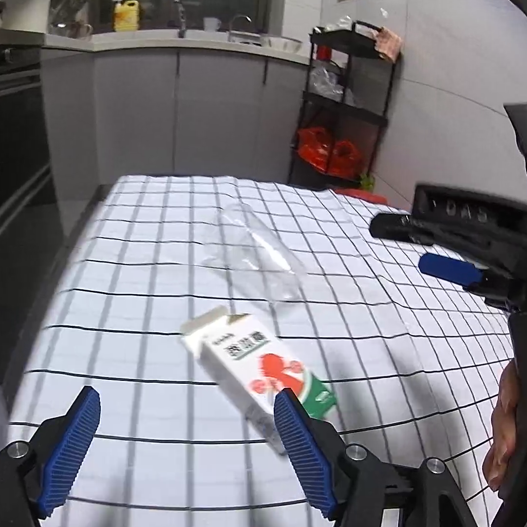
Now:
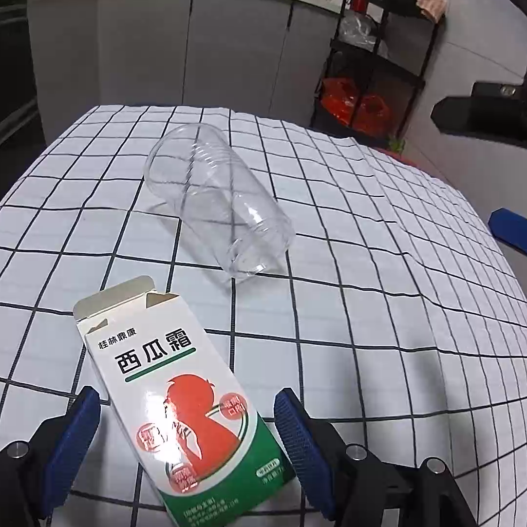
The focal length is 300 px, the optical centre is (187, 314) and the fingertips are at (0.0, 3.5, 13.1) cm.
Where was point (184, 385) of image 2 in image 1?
[268, 359]
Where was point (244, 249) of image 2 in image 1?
[274, 286]
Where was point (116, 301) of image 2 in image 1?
[208, 321]
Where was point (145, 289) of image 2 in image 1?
[224, 313]
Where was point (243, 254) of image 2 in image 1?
[274, 290]
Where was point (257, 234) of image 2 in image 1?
[280, 276]
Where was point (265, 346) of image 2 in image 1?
[299, 342]
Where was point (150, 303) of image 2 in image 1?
[230, 321]
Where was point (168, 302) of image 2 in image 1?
[244, 318]
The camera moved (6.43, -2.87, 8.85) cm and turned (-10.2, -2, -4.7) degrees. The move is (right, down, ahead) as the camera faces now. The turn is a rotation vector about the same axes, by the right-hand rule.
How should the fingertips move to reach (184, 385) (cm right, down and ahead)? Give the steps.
Same point in image 1: (268, 359)
Lens distortion: small
Without the rotation = (268, 359) rotated by (10.2, 2, 4.7) degrees = (276, 312)
Parallax in x = 276 - 184 = 92 px
Pixels from centre = 276 - 187 = 89 px
Depth = (focal length * move right - pixels from centre * move ahead) / parallax = (300 * 6.43 - 89 * 8.85) / 92 = (1929 - 787.65) / 92 = 1141.35 / 92 = 12.4 cm
Right of the camera = (x - centre x) * depth / focal length = (184 - 187) * 12.4 / 300 = -0.1 cm
Down from the camera = (y - centre y) * depth / focal length = (385 - 314) * 12.4 / 300 = 2.9 cm
From the fingertips = (right, down, depth) - fingertips = (-0.1, 2.9, 12.4) - (0.0, 3.5, 13.1) = (-0.1, -0.6, -0.7) cm
Between the fingers? yes
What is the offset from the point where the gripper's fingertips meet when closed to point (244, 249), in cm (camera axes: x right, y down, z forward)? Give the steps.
Same point in image 1: (274, 286)
Lens distortion: too large to triangulate
Depth ~ 16.1 cm
Right of the camera = (x - centre x) * depth / focal length = (244 - 187) * 16.1 / 300 = 3.1 cm
Down from the camera = (y - centre y) * depth / focal length = (249 - 314) * 16.1 / 300 = -3.5 cm
From the fingertips = (right, down, depth) - fingertips = (3.1, -3.5, 16.1) - (0.0, 3.5, 13.1) = (3.1, -7.0, 3.0) cm
Between the fingers? no
